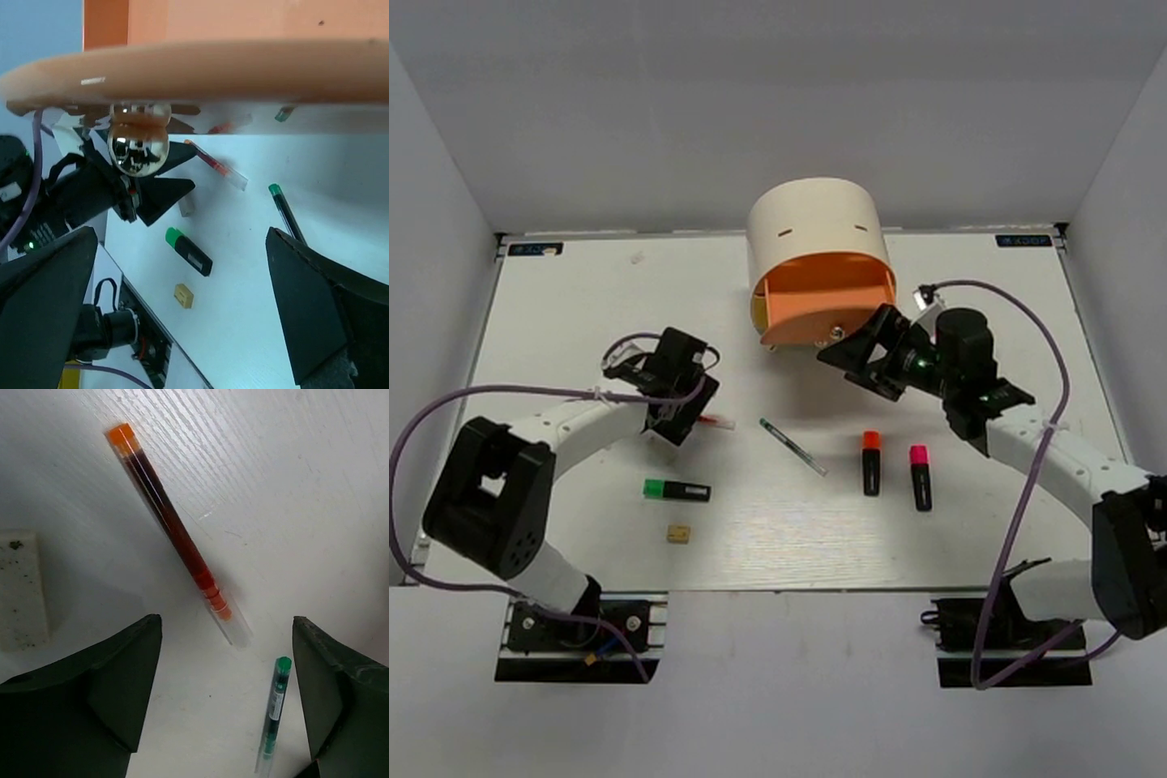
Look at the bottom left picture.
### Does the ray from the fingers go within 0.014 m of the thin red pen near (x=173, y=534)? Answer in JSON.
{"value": false}

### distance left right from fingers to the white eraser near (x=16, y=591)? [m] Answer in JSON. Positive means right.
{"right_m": -0.087}

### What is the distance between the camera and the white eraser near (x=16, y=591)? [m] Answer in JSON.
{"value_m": 0.131}

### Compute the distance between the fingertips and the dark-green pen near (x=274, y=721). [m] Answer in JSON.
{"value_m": 0.157}

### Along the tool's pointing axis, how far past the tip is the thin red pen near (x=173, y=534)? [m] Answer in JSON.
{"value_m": 0.037}

